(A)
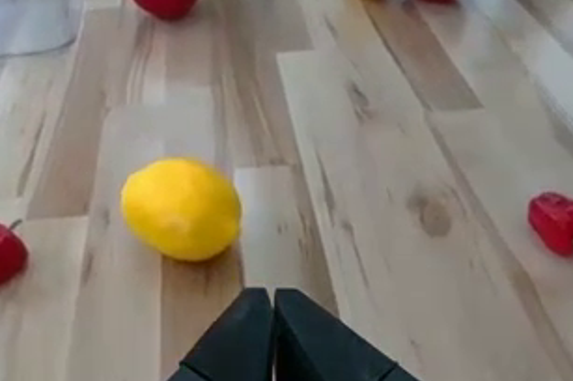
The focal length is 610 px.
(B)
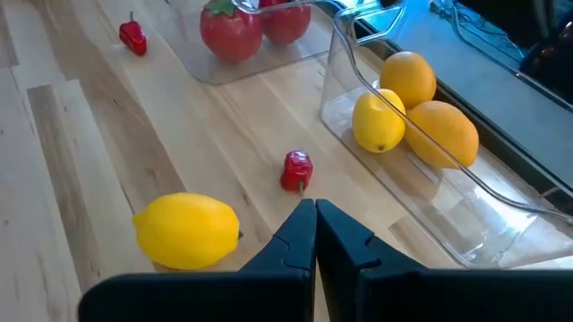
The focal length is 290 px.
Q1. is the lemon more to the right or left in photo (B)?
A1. left

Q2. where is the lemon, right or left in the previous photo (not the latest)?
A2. left

